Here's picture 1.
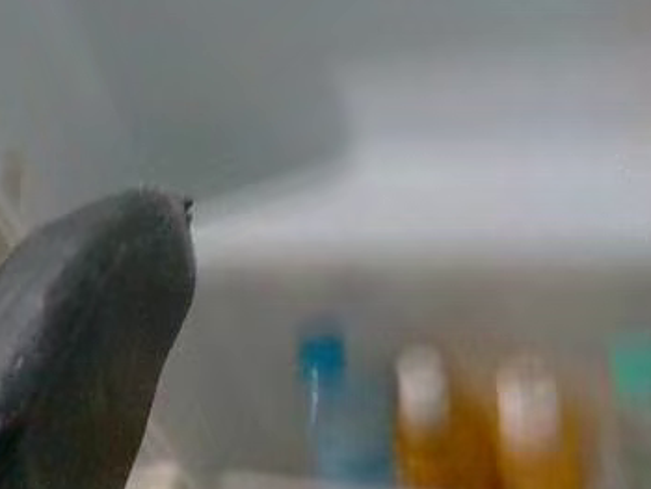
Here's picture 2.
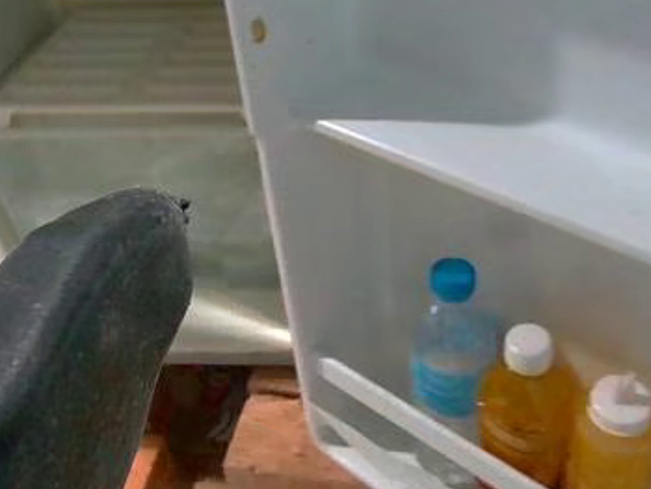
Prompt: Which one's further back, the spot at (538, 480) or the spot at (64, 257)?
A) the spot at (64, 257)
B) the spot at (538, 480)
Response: B) the spot at (538, 480)

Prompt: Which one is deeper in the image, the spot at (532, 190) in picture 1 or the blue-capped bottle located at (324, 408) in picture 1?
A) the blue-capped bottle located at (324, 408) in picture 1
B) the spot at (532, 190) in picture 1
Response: A) the blue-capped bottle located at (324, 408) in picture 1

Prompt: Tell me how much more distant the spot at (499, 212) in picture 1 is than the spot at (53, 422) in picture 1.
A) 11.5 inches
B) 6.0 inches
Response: A) 11.5 inches

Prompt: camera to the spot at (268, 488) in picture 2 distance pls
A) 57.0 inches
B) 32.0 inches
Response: B) 32.0 inches

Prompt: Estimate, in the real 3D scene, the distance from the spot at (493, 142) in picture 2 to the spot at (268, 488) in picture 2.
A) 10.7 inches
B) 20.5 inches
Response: B) 20.5 inches

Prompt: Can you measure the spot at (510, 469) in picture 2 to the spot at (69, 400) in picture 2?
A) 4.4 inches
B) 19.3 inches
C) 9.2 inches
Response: B) 19.3 inches

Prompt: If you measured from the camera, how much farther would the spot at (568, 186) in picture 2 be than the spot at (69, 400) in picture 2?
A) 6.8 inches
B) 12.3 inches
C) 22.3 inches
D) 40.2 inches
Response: B) 12.3 inches

